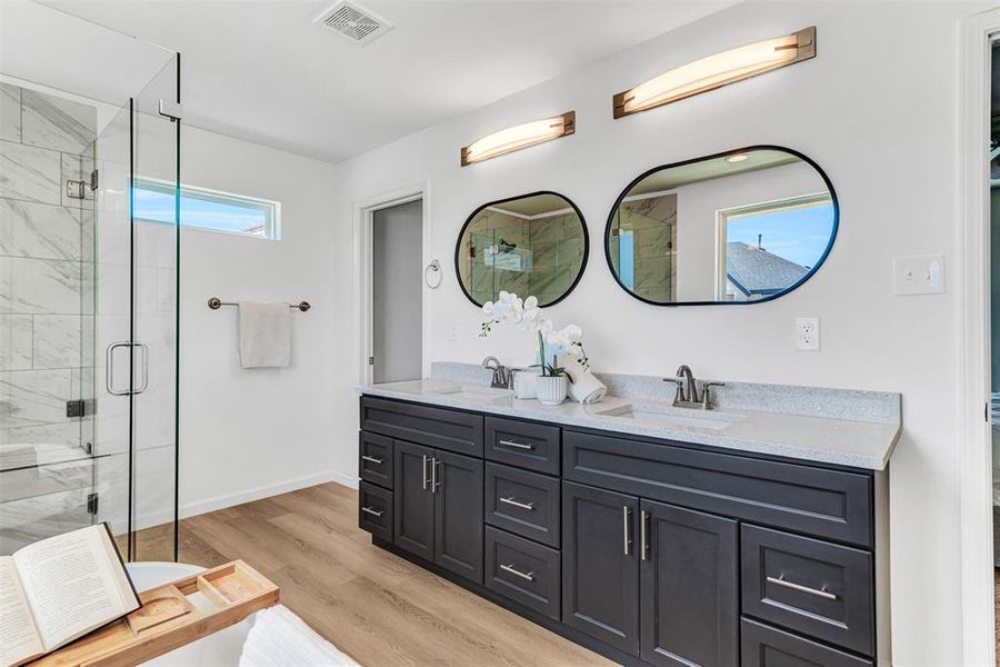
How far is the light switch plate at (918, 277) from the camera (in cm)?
167.9
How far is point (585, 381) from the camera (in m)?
2.31
